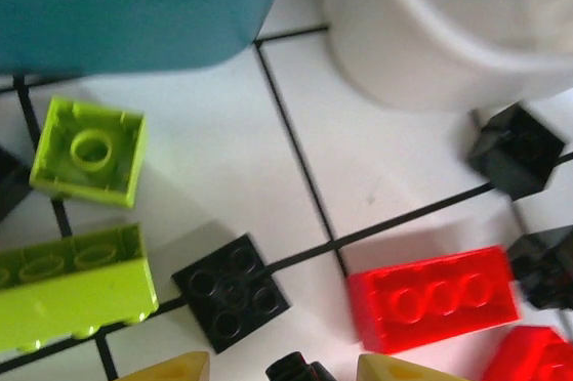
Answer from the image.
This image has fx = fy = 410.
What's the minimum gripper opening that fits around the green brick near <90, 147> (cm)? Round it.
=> 3
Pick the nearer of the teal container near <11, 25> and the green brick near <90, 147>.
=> teal container
